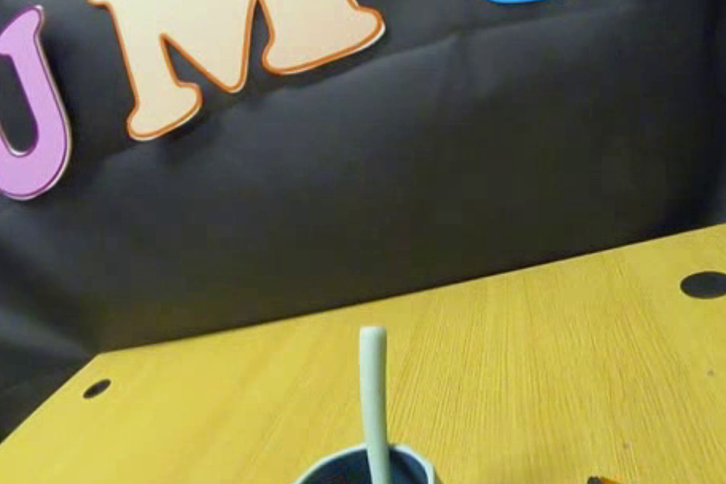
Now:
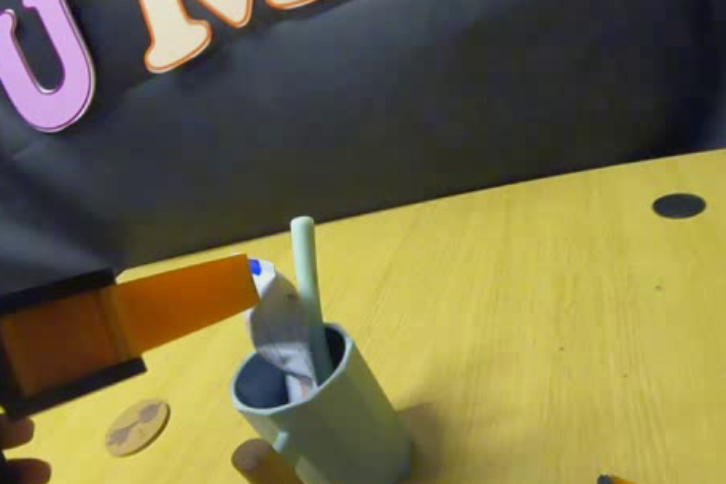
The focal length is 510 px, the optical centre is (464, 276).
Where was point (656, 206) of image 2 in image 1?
[684, 286]
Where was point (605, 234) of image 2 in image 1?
[639, 320]
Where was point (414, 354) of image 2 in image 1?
[460, 458]
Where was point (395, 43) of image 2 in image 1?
[402, 116]
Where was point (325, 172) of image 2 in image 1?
[323, 257]
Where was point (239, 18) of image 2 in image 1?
[233, 82]
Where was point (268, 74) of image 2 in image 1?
[262, 147]
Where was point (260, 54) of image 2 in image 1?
[254, 125]
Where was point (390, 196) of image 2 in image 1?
[393, 281]
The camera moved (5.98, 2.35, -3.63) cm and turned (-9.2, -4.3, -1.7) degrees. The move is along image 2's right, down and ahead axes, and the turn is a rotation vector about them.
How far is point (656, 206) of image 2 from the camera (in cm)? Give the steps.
Match in image 1: (684, 286)
Lens distortion: too large to triangulate
Estimated depth ≈ 50.0 cm
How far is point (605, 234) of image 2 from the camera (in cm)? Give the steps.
Match in image 1: (639, 320)
Lens distortion: too large to triangulate
Estimated depth ≈ 48.1 cm
